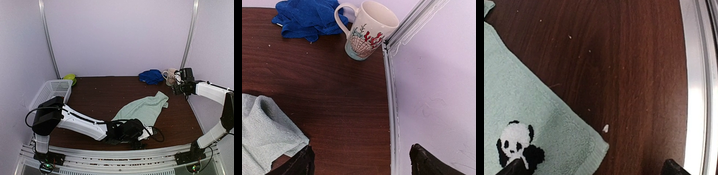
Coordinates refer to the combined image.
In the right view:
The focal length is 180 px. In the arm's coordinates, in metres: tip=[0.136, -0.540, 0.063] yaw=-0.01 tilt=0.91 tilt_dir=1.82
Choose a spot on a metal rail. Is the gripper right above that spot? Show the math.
Metal rail: pixel (706, 77)
Going straight down, the gripper lands at: (611, 167)
Error right in the image ≈ 0.087 m
Error up in the image ≈ 0.067 m
Image right, in the arm's axes = (cos(yaw), sin(yaw)) = (cos(-0.01), sin(-0.01)) = (1.000, -0.010)
Image up, in the arm's axes = (-sin(yaw), cos(yaw)) = (0.010, 1.000)
Move = error right × image right + error up × image up = 0.087 × (1.000, -0.010) + 0.067 × (0.010, 1.000) = (0.088, 0.066) m
Target = tip + move = (0.136, -0.540) + (0.088, 0.066) = (0.224, -0.474) m
Distance to move = √(0.088² + 0.066²) = 0.110 m
Lined up (within 0.02 m)? 0.110 ≥ 0.02, so no
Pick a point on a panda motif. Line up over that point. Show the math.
Panda motif: pixel (516, 142)
Going straight down, the gripper lands at: (611, 167)
Error right in the image ≈ -0.093 m
Error up in the image ≈ 0.018 m
Image right, in the arm's axes = (cos(yaw), sin(yaw)) = (cos(-0.01), sin(-0.01)) = (1.000, -0.010)
Image up, in the arm's axes = (-sin(yaw), cos(yaw)) = (0.010, 1.000)
Move = error right × image right + error up × image up = -0.093 × (1.000, -0.010) + 0.018 × (0.010, 1.000) = (-0.093, 0.019) m
Target = tip + move = (0.136, -0.540) + (-0.093, 0.019) = (0.043, -0.521) m
Distance to move = √((-0.093)² + 0.019²) = 0.095 m
Lined up before moving (within 0.02 m)? 0.095 ≥ 0.02, so no
